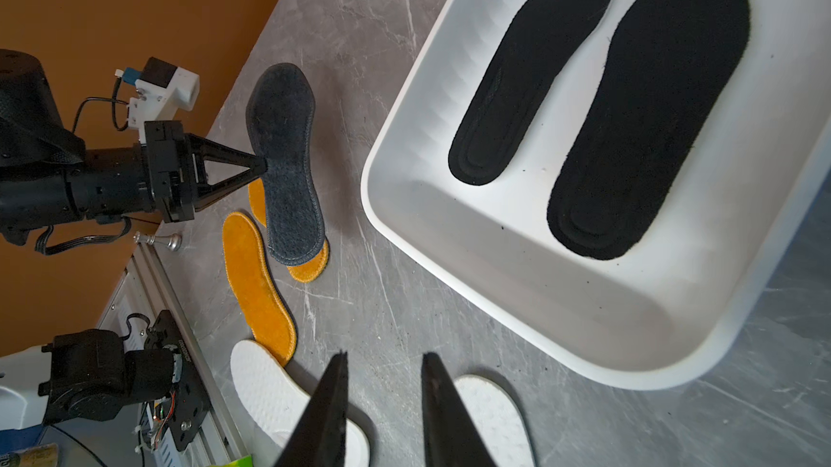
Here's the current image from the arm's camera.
Q: The black insole at pixel (680, 39) is where the fuzzy orange insole at pixel (264, 310) needs to go. Does it have to move closer to the camera or farther from the camera?
A: Closer
Q: To reach the fuzzy orange insole at pixel (264, 310) in this image, which way should the black insole at pixel (680, 39) go vertically?
A: Down
Q: quick one: does the black insole at pixel (680, 39) move right or left to get to the fuzzy orange insole at pixel (264, 310)?
A: Left
